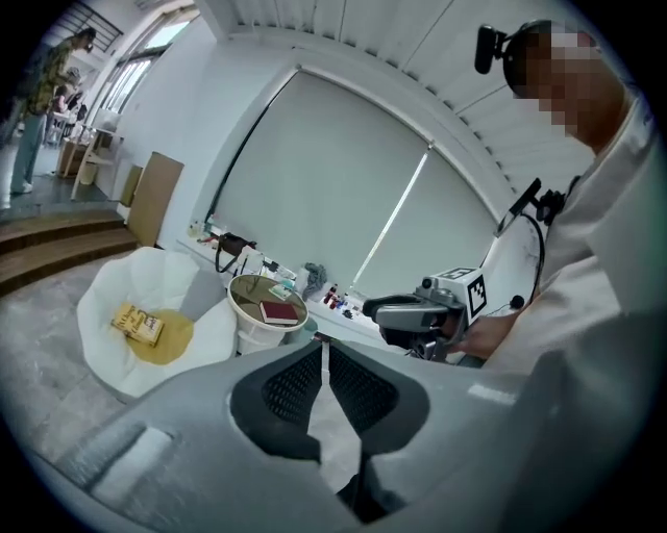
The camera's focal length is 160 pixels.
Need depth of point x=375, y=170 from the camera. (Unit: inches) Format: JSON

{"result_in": 55.9}

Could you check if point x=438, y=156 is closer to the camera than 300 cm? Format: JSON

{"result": true}

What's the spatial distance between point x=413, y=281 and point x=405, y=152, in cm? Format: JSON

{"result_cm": 147.0}

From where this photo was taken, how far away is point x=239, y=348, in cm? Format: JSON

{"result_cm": 91.5}

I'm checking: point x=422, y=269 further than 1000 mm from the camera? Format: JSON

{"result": true}

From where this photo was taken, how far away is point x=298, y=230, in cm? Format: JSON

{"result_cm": 153.0}

